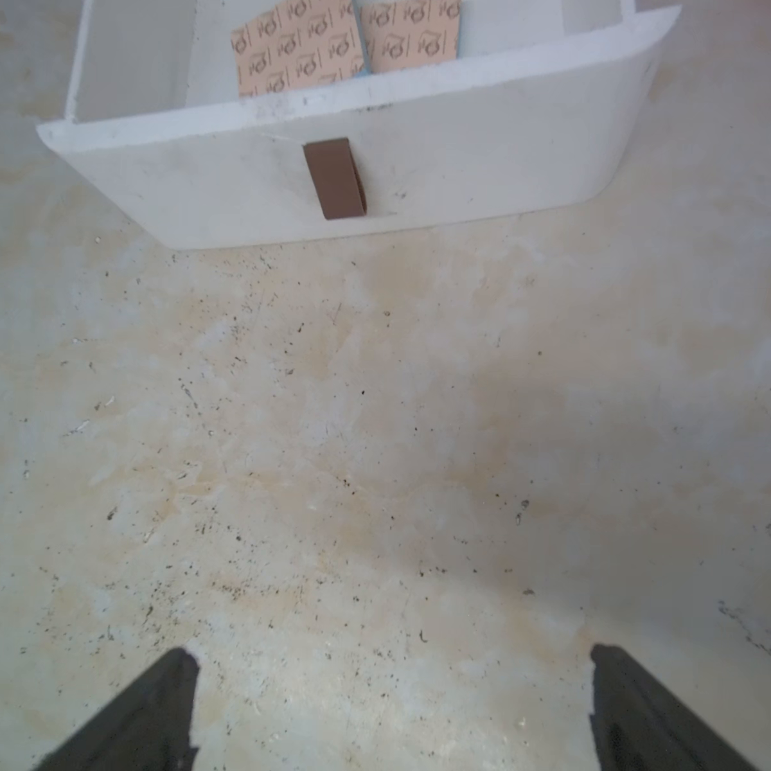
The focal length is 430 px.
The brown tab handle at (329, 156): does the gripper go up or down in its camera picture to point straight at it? Shift up, then it points at the brown tab handle at (329, 156).
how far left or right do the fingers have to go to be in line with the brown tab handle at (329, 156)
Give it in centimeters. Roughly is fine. It's 3 cm to the left.
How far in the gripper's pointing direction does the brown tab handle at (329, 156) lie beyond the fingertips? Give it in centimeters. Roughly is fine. 14 cm more.
